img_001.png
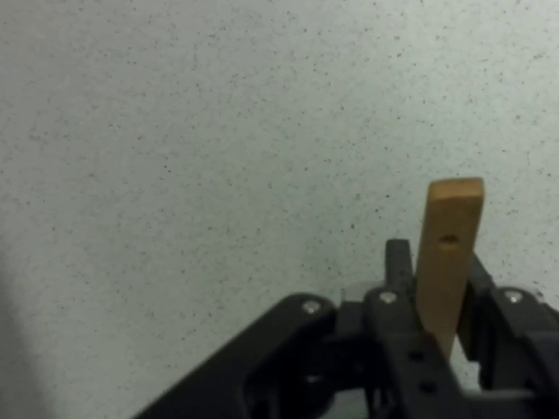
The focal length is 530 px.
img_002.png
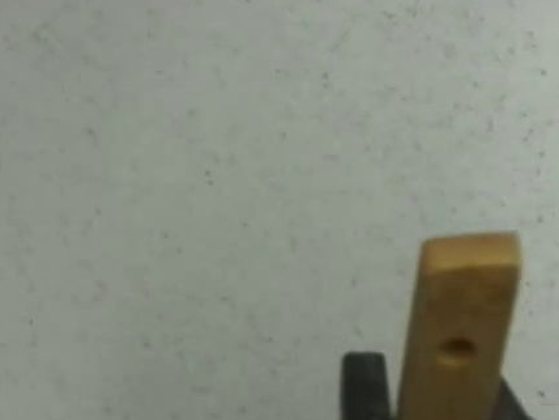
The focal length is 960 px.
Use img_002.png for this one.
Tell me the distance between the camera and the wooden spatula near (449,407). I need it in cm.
It's 12.8 cm away.
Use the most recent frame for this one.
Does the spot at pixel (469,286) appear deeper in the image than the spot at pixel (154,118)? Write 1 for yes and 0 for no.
0
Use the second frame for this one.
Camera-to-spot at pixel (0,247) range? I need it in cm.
About 39.4 cm from the camera.
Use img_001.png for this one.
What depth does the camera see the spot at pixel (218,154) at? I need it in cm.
The camera is 33.8 cm from the spot at pixel (218,154).
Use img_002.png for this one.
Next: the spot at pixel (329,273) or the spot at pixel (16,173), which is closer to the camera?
The spot at pixel (329,273).
